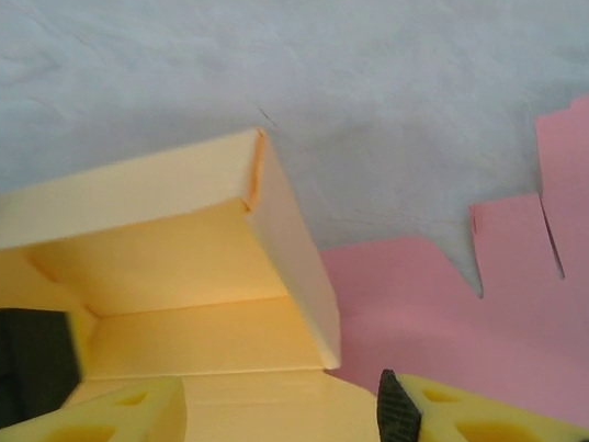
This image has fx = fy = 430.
Guess how far the spot at pixel (57, 147) is from the lens. Report lengths in cm. Number only. Answer: 31.4
Depth order question: does the spot at pixel (79, 274) come after the spot at pixel (245, 21) going away from the camera? True or false? Answer: False.
Depth check: which is nearer the camera, the spot at pixel (438, 21) or the spot at pixel (407, 401)? Answer: spot at pixel (407, 401)
Could you estimate how far the spot at pixel (537, 237) is from the camera in cm? Number only. Answer: 22.6
Could you estimate how far the spot at pixel (561, 275) is from the camera in cm? Number only. Answer: 21.7
What distance is there between the spot at pixel (79, 274) and the spot at pixel (245, 21) in cm? Number only. Answer: 22.2
